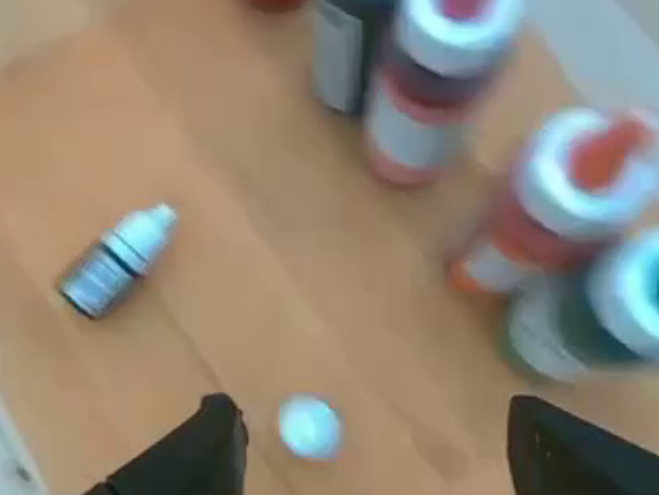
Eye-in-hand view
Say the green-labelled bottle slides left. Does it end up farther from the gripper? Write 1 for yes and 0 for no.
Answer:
0
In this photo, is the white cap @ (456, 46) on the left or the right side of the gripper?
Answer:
Right
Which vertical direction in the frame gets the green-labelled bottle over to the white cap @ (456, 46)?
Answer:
Up
